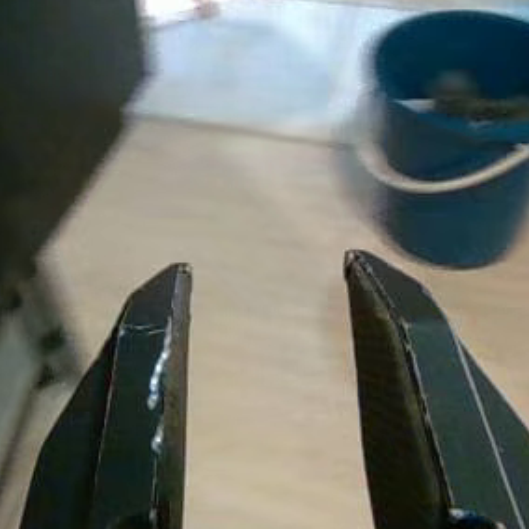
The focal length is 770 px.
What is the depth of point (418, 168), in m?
0.930
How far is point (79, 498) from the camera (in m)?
0.070
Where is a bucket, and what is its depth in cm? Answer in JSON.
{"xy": [459, 181], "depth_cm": 89.3}
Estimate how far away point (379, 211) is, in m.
1.098
